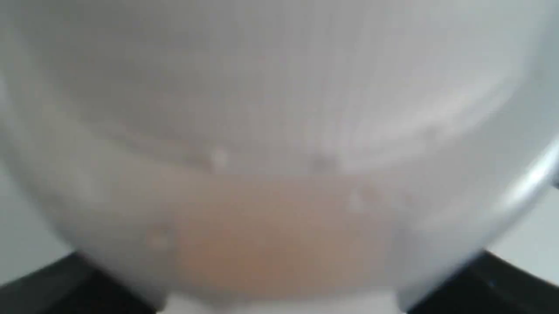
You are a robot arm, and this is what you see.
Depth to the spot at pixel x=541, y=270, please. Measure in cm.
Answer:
roughly 46.8 centimetres
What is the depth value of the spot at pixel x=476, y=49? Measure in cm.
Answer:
roughly 25.2 centimetres
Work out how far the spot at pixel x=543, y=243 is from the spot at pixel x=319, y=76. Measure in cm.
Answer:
roughly 42.7 centimetres
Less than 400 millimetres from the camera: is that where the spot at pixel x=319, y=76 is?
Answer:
yep
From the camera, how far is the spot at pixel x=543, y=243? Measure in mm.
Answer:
roughly 488 millimetres
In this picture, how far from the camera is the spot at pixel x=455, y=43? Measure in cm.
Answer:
roughly 25.2 centimetres
